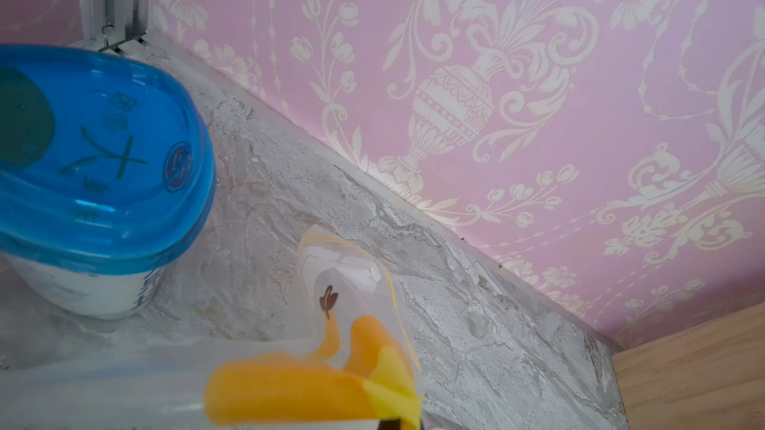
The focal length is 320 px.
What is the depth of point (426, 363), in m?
0.295
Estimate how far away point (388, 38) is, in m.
0.312
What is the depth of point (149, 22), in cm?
33.8
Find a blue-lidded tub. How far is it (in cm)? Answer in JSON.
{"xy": [75, 155], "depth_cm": 12.8}
